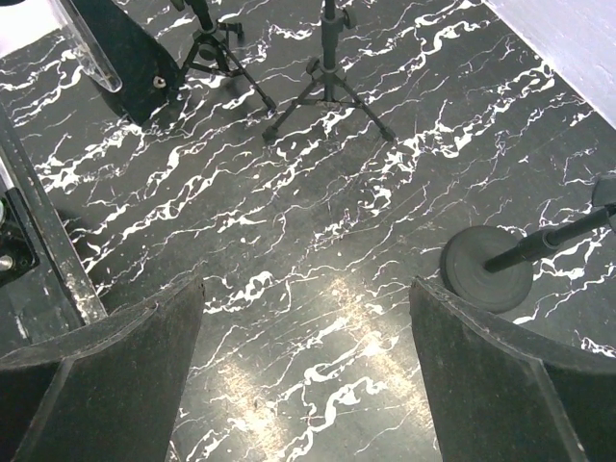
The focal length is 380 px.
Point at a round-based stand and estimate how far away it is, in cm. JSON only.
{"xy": [495, 293], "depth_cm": 44.7}
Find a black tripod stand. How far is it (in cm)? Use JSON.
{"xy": [323, 72], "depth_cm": 46.0}
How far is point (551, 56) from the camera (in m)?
0.537
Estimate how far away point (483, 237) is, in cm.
46.6
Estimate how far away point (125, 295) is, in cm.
48.3
